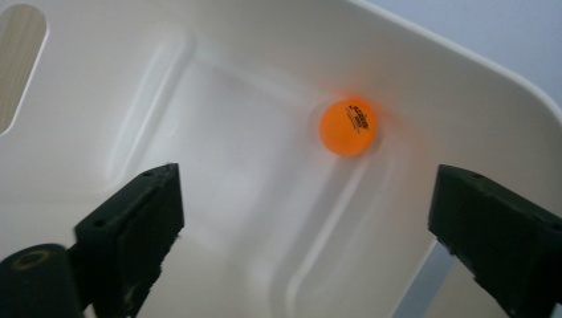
The orange ball at (347, 126) is at a depth of twenty-two centimetres.
From the look of it, the bin at (219, 153) is twenty-five centimetres from the camera.
From the lens, the surface at (382, 44) is about ten centimetres away.
